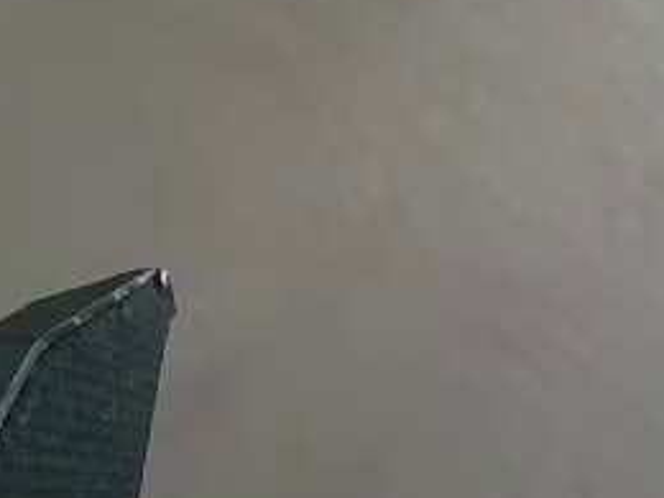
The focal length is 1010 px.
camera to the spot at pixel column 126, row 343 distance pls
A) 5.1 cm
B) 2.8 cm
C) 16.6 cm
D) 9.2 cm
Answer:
D)
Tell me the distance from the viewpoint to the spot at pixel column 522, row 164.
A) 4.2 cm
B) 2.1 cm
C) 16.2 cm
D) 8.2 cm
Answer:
C)
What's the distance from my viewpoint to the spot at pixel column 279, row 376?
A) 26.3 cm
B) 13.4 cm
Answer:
B)
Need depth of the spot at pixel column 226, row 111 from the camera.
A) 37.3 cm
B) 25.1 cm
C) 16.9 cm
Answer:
C)
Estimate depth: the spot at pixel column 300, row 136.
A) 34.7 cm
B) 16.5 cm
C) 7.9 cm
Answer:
B)
